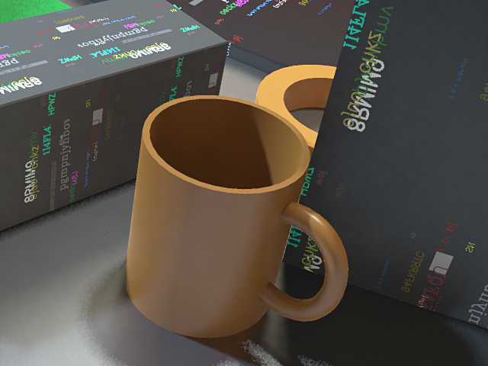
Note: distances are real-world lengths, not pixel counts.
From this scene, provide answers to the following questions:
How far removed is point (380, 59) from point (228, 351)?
0.492ft

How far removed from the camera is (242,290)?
37.4cm

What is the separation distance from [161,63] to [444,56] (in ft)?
0.506

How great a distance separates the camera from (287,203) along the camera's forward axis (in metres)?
0.355

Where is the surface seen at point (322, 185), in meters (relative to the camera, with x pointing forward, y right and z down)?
(0.404, 0.038, 0.001)

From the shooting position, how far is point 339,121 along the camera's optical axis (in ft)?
1.253

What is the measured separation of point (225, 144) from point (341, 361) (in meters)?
0.119

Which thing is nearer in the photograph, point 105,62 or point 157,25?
point 105,62

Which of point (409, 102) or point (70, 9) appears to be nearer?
point (409, 102)

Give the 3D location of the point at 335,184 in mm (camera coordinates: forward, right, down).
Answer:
(402, 45, 1)

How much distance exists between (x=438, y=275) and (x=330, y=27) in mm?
299

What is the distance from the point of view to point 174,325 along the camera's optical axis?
383 millimetres

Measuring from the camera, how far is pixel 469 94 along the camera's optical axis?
35.7 centimetres

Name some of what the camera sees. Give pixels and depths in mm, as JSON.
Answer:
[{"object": "mug", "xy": [220, 233], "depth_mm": 347}]

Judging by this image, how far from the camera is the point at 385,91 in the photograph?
36.7 centimetres

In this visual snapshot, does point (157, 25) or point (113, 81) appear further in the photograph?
point (157, 25)

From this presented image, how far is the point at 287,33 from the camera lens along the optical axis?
25.01 inches

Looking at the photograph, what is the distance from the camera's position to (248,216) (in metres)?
0.344
